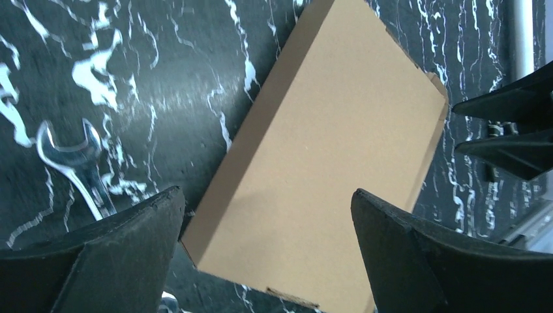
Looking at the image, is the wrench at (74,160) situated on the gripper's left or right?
Left.
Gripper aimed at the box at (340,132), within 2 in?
No.
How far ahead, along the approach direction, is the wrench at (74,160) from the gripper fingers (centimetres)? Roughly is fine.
5 cm.
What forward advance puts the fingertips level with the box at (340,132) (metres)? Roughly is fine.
0.09 m.
